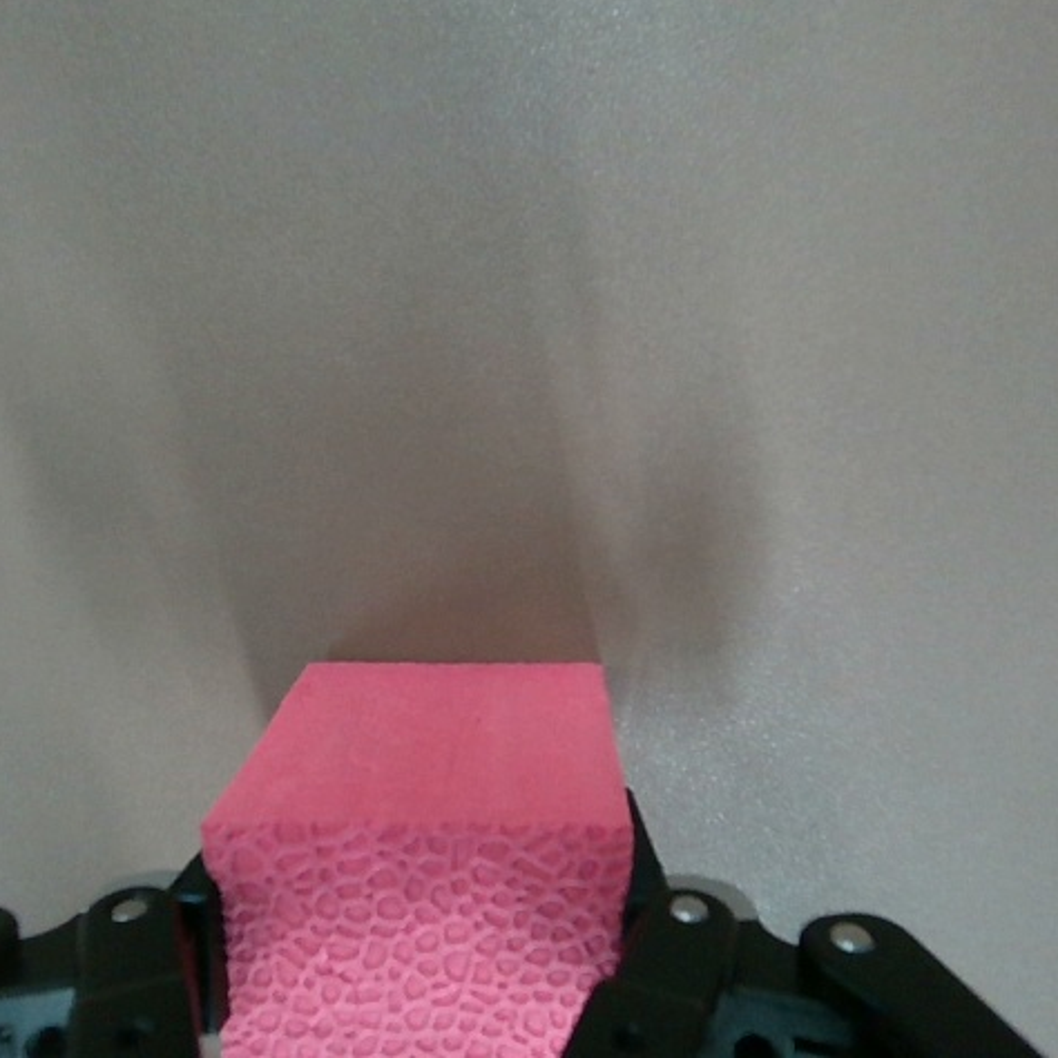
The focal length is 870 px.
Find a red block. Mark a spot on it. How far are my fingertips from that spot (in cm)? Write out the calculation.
Where the fingertips would meet: pixel (439, 859), depth ≈ 16.4 cm
Red block: pixel (425, 900), depth ≈ 11.8 cm
Forward = object depth − fingertip depth = 11.8 − 16.4 = -4.6 cm
Right of the fingertips ≈ 0.1 cm
Down from the fingertips ≈ -1.2 cm
Straight-line distance = √(forward² + right² + down²) = √((-4.6)² + 0.1² + (-1.2)²) = 4.8 cm
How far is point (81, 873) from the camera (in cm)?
19.2
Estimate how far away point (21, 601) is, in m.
0.180
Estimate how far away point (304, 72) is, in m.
0.154
